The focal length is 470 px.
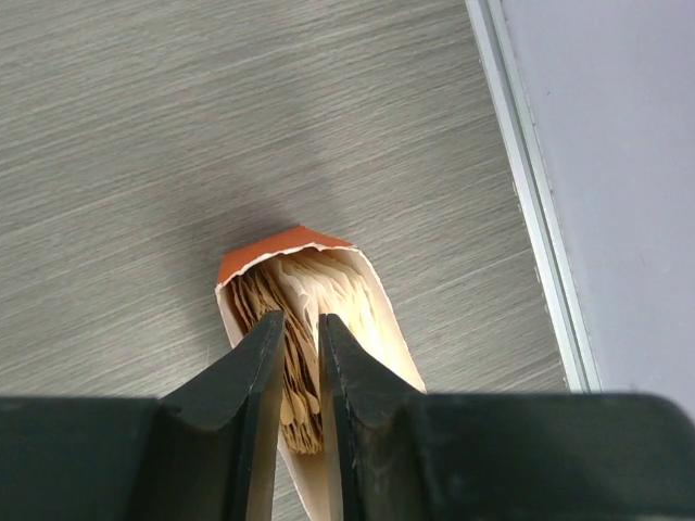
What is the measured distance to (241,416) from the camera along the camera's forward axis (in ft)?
0.23

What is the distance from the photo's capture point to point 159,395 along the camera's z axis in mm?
278

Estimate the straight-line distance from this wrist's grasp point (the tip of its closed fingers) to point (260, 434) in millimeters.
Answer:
66

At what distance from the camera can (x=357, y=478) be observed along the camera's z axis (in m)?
0.05

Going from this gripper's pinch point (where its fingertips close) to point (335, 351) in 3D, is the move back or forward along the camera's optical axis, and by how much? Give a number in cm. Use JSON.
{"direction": "back", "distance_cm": 4.2}

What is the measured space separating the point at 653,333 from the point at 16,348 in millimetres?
420

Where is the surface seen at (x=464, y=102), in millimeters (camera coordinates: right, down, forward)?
(76, -105, 319)

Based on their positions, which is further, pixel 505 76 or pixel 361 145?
pixel 505 76

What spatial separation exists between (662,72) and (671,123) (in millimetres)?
29

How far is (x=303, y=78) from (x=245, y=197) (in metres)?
0.08

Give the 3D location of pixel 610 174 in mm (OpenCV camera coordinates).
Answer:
(178, -59, 334)

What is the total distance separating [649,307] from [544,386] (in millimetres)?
91

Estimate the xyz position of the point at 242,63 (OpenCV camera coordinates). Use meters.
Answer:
(-0.063, -0.118, 0.277)

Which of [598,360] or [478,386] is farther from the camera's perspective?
[598,360]

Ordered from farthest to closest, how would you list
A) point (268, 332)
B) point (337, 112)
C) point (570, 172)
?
point (570, 172), point (337, 112), point (268, 332)

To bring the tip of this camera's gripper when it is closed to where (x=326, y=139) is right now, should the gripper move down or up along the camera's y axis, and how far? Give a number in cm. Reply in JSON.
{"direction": "up", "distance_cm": 9.6}

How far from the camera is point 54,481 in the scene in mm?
29

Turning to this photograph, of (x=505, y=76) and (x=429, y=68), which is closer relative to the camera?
(x=429, y=68)

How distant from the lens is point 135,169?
0.868 ft

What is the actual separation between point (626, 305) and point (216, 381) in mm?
362

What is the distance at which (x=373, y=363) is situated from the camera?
0.327 ft

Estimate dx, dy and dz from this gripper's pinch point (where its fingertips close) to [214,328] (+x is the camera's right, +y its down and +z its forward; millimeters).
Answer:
(-67, 22, 136)

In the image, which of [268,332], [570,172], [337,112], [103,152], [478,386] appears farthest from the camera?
[570,172]

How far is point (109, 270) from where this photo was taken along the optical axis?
26.5cm

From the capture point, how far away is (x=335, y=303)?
0.18 metres

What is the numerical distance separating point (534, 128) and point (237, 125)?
23.1 centimetres

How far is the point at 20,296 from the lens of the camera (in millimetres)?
252
